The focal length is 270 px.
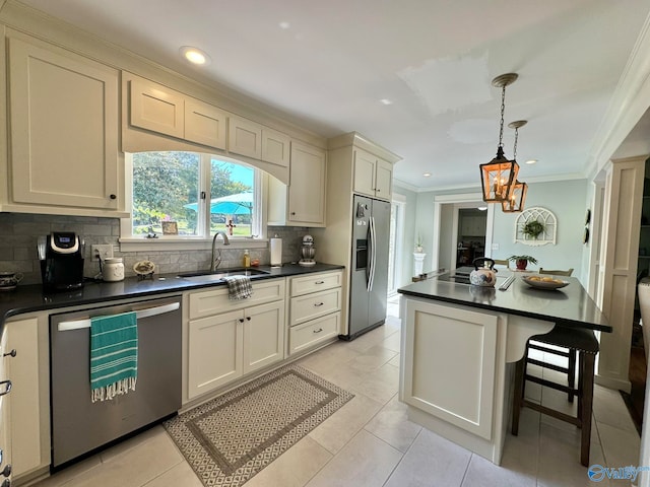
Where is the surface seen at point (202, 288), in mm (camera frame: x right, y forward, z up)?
(-871, 1923, -322)

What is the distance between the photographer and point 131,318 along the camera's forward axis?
1558 mm

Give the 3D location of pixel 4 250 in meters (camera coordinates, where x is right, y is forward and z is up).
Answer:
(-1.93, 1.63, -0.04)

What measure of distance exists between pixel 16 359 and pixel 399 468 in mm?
2016

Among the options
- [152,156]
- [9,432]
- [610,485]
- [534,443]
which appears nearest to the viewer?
[9,432]

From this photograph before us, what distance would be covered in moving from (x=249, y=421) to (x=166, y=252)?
58.5 inches

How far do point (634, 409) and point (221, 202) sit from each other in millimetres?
3909

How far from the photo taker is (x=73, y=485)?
1373 millimetres

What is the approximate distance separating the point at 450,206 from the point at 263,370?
6167 mm

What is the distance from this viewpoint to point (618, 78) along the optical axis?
1.89 metres

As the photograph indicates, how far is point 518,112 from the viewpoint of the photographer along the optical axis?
2.44m

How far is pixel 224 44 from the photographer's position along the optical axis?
1692 millimetres

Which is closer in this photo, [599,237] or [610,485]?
[610,485]

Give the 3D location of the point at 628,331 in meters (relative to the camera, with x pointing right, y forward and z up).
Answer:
(2.67, 2.38, -0.78)

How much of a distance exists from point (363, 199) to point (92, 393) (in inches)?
114

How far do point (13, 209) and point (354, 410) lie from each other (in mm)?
2449

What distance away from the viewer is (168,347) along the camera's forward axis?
1.76 metres

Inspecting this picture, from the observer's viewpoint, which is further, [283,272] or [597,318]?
[283,272]

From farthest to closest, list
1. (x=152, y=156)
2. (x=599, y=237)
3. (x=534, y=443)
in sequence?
(x=599, y=237)
(x=152, y=156)
(x=534, y=443)

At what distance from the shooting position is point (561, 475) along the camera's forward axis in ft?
4.96

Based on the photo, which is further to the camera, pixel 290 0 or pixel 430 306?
pixel 430 306

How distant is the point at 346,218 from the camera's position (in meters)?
3.21

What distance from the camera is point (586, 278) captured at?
3.89 m
